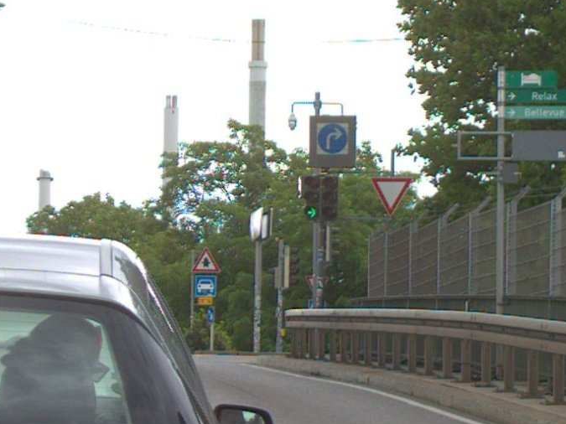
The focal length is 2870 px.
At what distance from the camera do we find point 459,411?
96.2 ft

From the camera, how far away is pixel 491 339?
108ft

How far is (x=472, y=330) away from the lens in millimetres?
33779

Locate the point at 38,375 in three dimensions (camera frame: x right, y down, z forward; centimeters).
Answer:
(-51, 34, 593)

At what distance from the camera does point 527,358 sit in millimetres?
33818

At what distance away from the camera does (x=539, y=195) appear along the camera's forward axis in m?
40.1

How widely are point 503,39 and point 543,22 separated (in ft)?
9.15

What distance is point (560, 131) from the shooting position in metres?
40.1

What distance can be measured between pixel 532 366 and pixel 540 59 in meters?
12.0

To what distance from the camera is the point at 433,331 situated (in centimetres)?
3668

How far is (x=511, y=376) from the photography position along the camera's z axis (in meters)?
31.7

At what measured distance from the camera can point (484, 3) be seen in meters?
42.0

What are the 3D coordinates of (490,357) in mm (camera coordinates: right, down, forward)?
(2372, 1653, 33009)

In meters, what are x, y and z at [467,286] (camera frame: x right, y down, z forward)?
(2.56, 1.03, 40.20)
